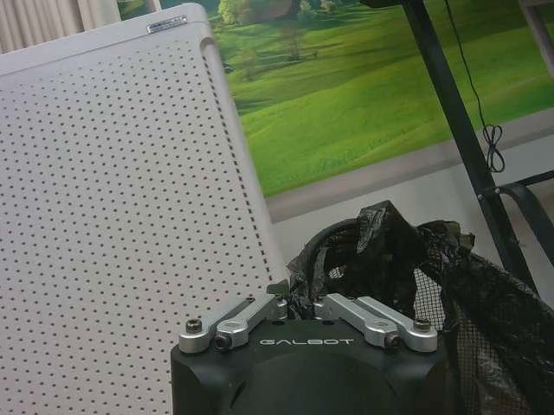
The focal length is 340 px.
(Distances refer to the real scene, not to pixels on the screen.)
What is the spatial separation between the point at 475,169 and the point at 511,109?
347 millimetres

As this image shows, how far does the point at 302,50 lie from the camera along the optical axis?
114.1 centimetres

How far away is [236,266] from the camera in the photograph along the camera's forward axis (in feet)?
1.765

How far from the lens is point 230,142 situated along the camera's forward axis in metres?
0.570

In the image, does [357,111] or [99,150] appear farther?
[357,111]

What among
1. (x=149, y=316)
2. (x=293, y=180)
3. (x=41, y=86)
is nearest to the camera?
(x=149, y=316)

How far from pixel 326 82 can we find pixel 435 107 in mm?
367

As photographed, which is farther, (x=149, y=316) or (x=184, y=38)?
(x=184, y=38)

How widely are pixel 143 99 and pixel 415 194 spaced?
0.845 m

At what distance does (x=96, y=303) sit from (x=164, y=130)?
11.70 inches

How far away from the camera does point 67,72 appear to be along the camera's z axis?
580 millimetres

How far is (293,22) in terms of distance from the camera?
1153 mm

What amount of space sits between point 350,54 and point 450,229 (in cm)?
102.7

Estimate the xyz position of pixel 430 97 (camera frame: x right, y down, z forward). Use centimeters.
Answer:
(50.6, -38.6, 111.5)

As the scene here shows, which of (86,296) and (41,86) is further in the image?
(41,86)

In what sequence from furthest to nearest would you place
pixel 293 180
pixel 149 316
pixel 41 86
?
pixel 293 180, pixel 41 86, pixel 149 316

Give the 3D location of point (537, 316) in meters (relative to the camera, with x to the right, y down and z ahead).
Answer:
(0.205, 0.080, 0.266)

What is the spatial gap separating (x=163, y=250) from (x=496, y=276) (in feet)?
1.467

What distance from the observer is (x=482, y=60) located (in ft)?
3.704

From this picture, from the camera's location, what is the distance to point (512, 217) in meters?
1.065

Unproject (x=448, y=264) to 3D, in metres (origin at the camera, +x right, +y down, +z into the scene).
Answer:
(0.143, 0.042, 0.282)

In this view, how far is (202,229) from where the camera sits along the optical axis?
0.546 metres

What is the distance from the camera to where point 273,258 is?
0.553 metres
